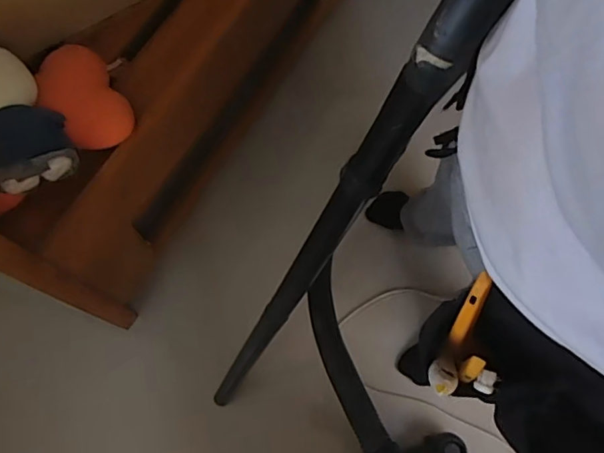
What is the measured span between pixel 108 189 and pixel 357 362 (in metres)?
0.58

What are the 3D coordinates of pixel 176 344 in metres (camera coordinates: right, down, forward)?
(-0.358, 0.336, 1.503)

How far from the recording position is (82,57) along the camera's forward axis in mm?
823

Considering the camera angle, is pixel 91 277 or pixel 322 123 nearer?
pixel 91 277

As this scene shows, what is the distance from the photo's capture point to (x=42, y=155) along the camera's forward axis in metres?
0.71

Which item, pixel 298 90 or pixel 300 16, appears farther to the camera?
pixel 298 90

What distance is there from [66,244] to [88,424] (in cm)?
85.6

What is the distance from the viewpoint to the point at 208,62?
0.88 m

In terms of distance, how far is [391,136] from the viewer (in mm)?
403

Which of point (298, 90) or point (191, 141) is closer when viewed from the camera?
point (191, 141)

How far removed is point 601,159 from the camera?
0.637 feet

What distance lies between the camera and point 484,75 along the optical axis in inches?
12.29

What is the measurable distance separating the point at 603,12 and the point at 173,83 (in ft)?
2.36

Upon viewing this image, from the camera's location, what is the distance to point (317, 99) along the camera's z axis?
144.4 cm

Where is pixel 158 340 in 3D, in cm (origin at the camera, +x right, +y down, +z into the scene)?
(-39.7, 31.4, 146.0)

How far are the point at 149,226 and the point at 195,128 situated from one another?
210mm

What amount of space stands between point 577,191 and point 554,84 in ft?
0.16

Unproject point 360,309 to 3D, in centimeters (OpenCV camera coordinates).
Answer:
(11.9, 16.8, 107.7)

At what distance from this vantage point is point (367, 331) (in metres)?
1.07

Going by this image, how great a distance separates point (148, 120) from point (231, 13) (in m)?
0.25

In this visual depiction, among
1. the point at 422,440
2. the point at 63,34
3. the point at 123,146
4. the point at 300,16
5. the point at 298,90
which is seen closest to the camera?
the point at 123,146

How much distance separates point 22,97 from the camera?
2.411ft

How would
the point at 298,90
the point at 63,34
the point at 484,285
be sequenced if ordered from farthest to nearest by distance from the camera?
the point at 298,90, the point at 63,34, the point at 484,285
